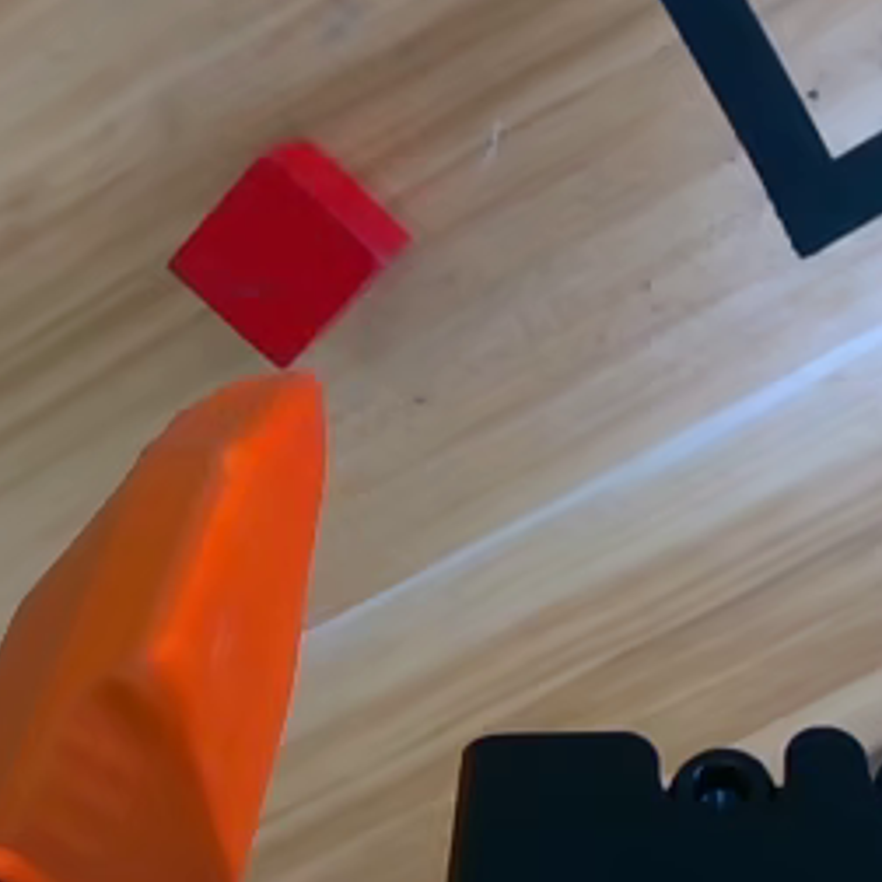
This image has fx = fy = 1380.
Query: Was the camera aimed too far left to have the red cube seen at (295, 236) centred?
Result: No.
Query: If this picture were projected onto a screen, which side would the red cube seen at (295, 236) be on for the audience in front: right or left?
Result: Left.
